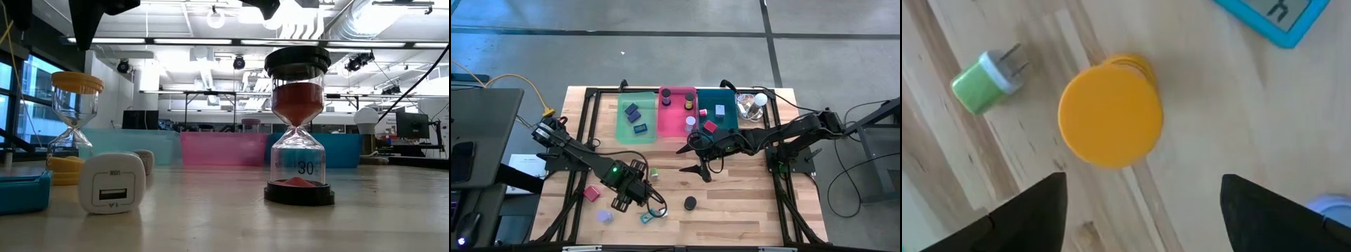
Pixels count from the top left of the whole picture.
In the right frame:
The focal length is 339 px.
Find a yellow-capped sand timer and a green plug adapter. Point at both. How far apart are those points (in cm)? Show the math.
Yellow-capped sand timer: at (1111, 111), depth ≈ 13.8 cm
Green plug adapter: at (987, 81), depth ≈ 21.1 cm
Offset across the image ≈ 8.2 cm
Depth offset = 21.1 − 13.8 = 7.3 cm
Total distance = √(offset across the image² + depth offset²) = √(8.2² + 7.3²) = 11.0 cm
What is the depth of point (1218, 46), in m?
0.222
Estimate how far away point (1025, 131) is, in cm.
24.9
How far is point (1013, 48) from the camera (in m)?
0.225
